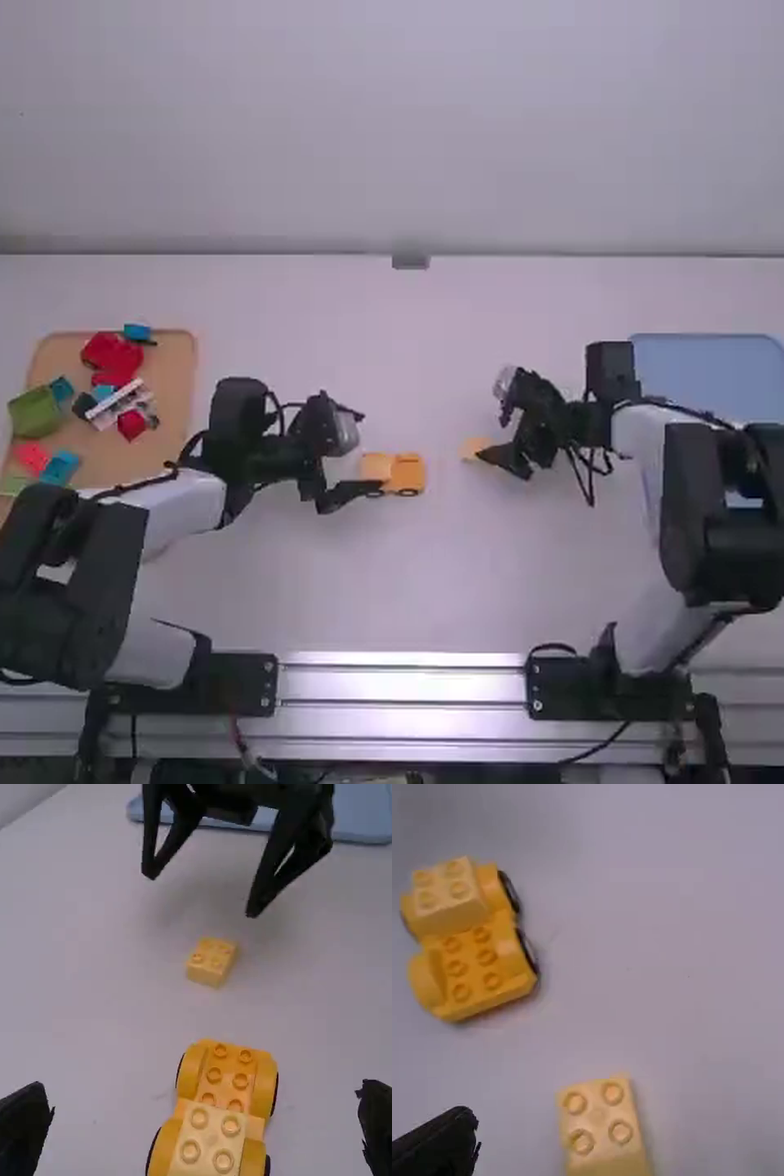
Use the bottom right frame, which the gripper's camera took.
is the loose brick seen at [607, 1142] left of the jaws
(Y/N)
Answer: Y
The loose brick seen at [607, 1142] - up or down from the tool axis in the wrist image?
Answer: Down
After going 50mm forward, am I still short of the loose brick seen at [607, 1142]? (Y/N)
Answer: N
